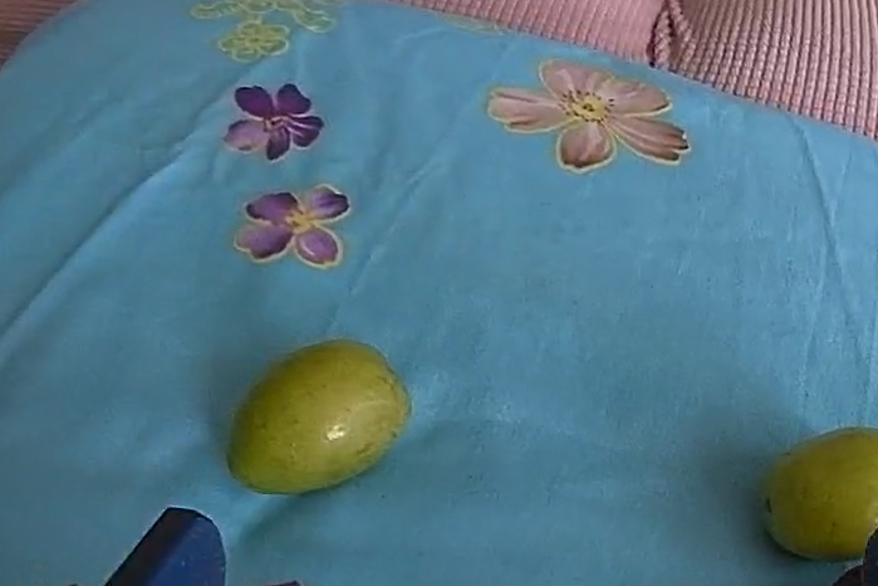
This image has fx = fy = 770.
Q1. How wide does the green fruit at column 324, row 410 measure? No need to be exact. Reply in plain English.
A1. Best guess: 4 cm.

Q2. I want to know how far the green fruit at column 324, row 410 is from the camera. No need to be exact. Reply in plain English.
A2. About 19 cm.

